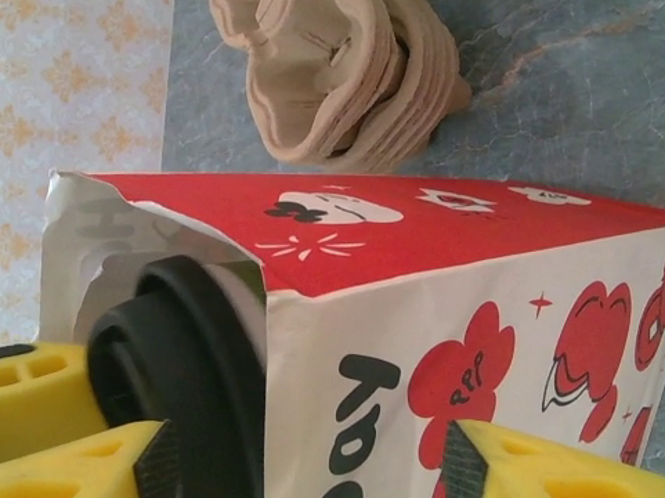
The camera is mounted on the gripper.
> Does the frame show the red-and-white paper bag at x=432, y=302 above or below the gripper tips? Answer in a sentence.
In the frame, the red-and-white paper bag at x=432, y=302 is above the gripper tips.
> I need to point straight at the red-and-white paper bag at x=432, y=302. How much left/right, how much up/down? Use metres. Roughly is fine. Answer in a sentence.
Jog 0.03 metres to the right and 0.01 metres up.
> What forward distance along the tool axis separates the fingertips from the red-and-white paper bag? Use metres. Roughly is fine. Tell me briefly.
About 0.03 metres.
